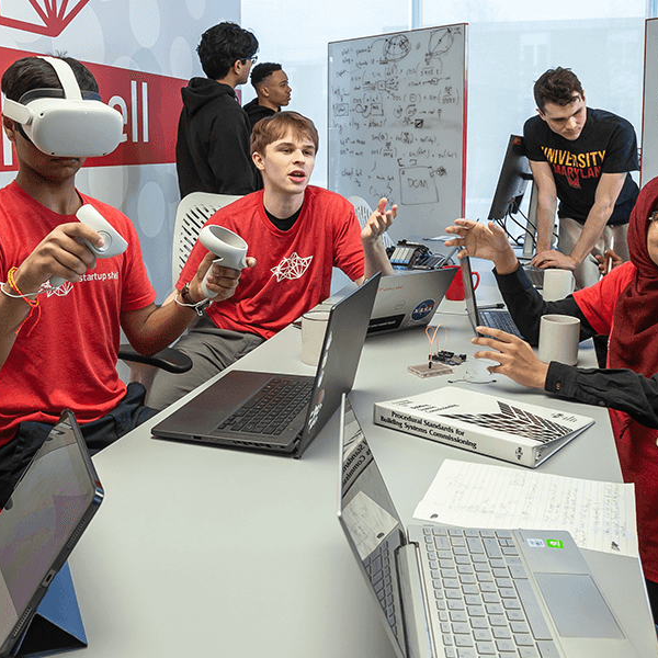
Identify whichever of the handwritten notes page and the white vr headset near (x=65, y=117) lies farther from the camera.
a) the white vr headset
b) the handwritten notes page
a
I'd like the distance from the camera to the student wearing vr headset near (x=35, y=313).
a) 0.37 meters
b) 1.81 meters
c) 3.97 meters
d) 0.82 meters
b
Judging true size rather than image size, which is larger, the white vr headset near (x=65, y=117) or the handwritten notes page?
a) the white vr headset
b) the handwritten notes page
b
